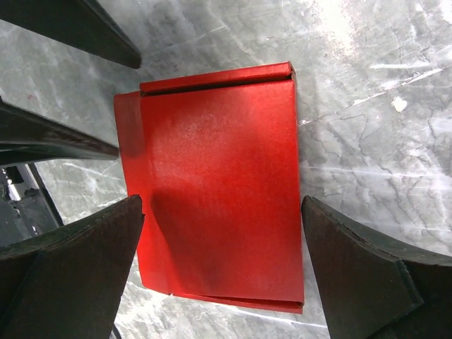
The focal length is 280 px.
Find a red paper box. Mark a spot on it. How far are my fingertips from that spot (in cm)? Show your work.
Where the fingertips would meet: at (221, 202), depth ≈ 14.9 cm
Red paper box: at (209, 151), depth ≈ 14.2 cm
Ahead = object depth - fingertip depth = 14.2 - 14.9 = -0.7 cm
Right of the fingertips ≈ -0.6 cm
Down from the fingertips ≈ -2.7 cm
Distance = √(ahead² + right² + down²) = √((-0.7)² + (-0.6)² + (-2.7)²) = 2.9 cm
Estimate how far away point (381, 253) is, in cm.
7.5
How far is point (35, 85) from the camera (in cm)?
20.5
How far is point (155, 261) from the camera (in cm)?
16.9
